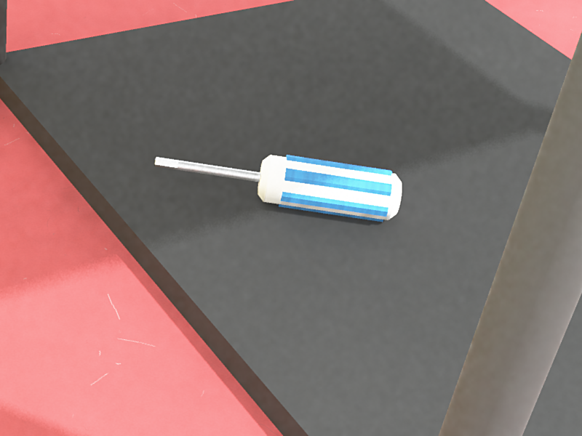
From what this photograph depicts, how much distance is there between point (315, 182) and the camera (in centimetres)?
50.7

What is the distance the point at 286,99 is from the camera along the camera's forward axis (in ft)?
1.946

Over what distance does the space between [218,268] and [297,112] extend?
5.18 inches

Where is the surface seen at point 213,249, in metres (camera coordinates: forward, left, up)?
(0.489, 0.032, -0.013)

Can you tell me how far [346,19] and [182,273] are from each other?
0.831 feet

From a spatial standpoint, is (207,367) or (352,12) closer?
(207,367)

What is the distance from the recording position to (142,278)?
1.596 feet

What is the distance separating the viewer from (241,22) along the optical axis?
650 mm

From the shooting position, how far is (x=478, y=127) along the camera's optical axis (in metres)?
0.602

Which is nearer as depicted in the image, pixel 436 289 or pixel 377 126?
pixel 436 289

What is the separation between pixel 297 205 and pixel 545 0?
0.332 meters

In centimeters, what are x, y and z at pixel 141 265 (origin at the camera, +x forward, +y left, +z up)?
(49.2, 6.3, -2.0)

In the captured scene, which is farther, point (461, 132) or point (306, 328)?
point (461, 132)

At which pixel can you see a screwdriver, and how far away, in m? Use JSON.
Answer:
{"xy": [314, 185], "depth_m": 0.508}

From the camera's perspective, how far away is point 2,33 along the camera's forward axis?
1.855 ft

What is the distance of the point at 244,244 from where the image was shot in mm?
495

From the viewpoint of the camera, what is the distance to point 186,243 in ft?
1.606

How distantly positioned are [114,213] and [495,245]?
0.169 meters
